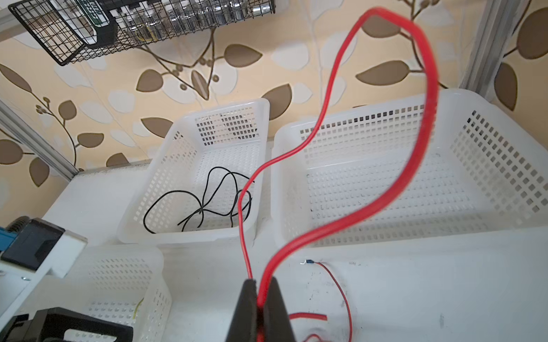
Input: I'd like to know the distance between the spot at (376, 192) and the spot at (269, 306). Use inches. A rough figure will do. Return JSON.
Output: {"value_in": 16}
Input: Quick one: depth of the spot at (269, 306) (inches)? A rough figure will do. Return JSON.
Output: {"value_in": 3}
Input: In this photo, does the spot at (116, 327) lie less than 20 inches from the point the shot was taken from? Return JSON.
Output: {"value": true}
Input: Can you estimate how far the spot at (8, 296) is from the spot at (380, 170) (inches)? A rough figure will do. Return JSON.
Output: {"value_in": 20}
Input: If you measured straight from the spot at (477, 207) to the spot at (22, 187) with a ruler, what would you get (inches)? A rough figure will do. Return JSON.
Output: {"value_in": 44}
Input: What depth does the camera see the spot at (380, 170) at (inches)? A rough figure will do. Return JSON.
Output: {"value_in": 19}
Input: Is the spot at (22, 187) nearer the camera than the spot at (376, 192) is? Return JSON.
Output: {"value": false}
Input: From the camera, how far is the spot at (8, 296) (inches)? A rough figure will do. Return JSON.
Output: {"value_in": 6}
